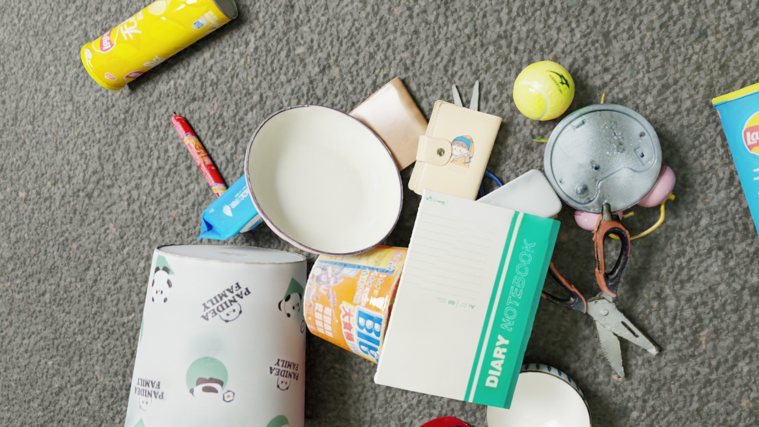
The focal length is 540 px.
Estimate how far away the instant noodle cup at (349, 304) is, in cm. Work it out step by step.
Edges: (385, 245), (356, 355)
Real size parallel to the image plane ~ 13.6 cm
Size in pixels = sqrt((385 - 356)**2 + (355 - 245)**2) = 114 px
Depth = focal length * real size / size in pixels = 540 * 13.6 / 114 = 64.4 cm
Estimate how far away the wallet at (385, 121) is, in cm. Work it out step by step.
Edges: (365, 99), (415, 161)
Real size parallel to the image plane ~ 10.0 cm
Size in pixels = sqrt((415 - 365)**2 + (161 - 99)**2) = 80 px
Depth = focal length * real size / size in pixels = 540 * 10.0 / 80 = 67.5 cm
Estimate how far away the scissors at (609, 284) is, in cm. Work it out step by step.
Edges: (605, 203), (623, 377)
Real size parallel to the image plane ~ 19.2 cm
Size in pixels = sqrt((623 - 605)**2 + (377 - 203)**2) = 175 px
Depth = focal length * real size / size in pixels = 540 * 19.2 / 175 = 59.2 cm
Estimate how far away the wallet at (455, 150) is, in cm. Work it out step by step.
Edges: (451, 103), (420, 195)
Real size parallel to the image plane ~ 11.6 cm
Size in pixels = sqrt((451 - 420)**2 + (195 - 103)**2) = 97 px
Depth = focal length * real size / size in pixels = 540 * 11.6 / 97 = 64.6 cm
